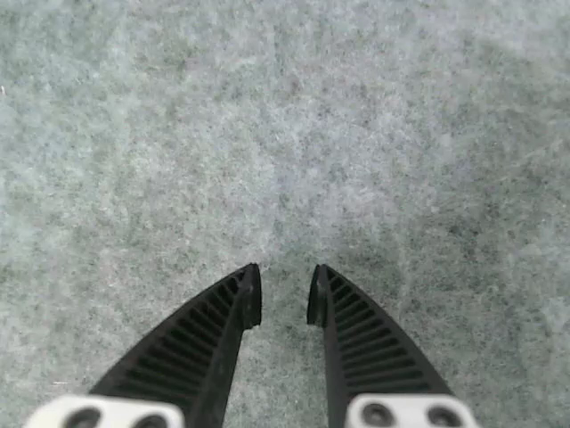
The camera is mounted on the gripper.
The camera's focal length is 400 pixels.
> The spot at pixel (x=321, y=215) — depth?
It's roughly 5.5 inches from the lens.
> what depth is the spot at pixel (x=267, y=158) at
Close to 5.6 inches.
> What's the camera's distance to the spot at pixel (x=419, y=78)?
I'd say 5.6 inches.
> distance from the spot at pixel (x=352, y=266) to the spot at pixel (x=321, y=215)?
Around 0.8 inches.
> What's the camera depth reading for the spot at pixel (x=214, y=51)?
I'd estimate 5.8 inches.
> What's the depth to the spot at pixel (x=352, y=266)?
It's about 5.4 inches away.
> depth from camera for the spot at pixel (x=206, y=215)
The depth is 5.5 inches.
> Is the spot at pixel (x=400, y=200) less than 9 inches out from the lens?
Yep
